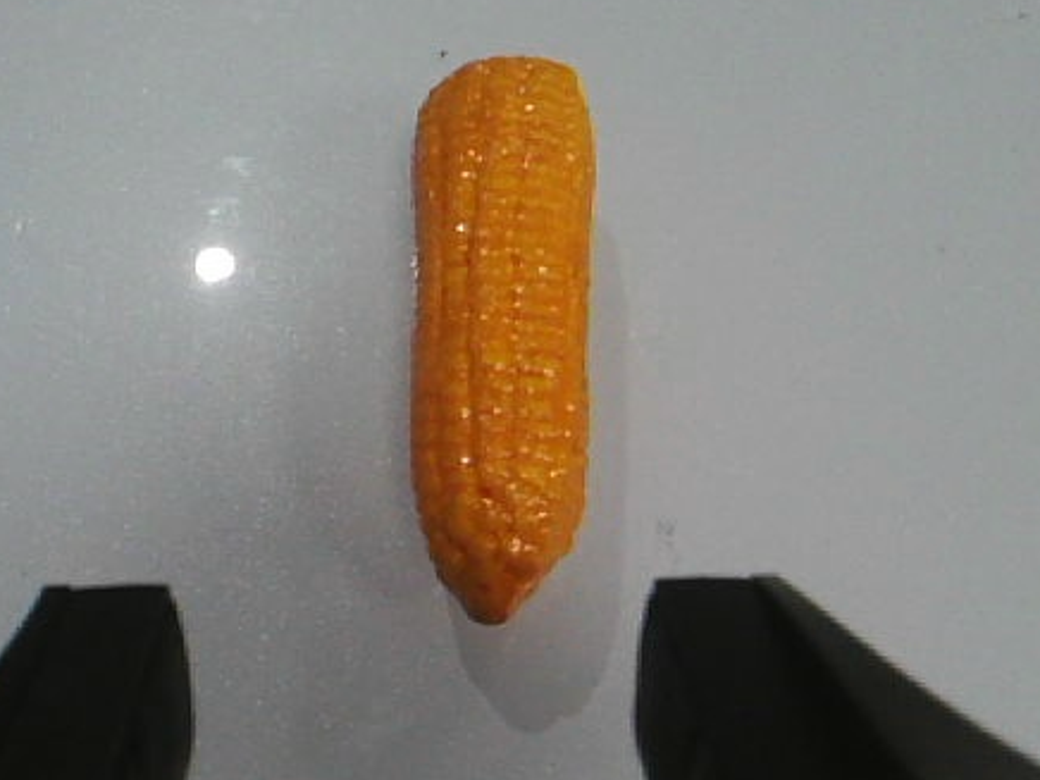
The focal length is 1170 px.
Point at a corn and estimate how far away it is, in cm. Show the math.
Location: (504, 130)
Edge pixels: (503, 58), (503, 621)
Size in the image = 621 - 58 = 563 px
Real size ≈ 13.1 cm
Depth = focal length * real size / size in the image = 1170 * 13.1 / 563 = 27.2 cm
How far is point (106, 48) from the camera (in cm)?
34.3
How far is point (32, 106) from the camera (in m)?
0.34
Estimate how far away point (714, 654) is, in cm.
9.9
